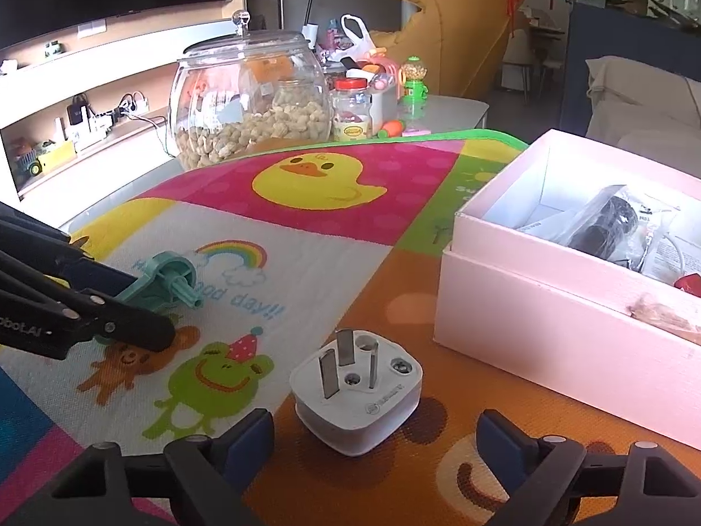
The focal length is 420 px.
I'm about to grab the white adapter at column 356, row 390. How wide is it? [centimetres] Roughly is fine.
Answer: 4 centimetres
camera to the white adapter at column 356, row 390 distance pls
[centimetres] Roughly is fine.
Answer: 14 centimetres
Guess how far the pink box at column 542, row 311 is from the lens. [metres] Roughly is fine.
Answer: 0.15 metres
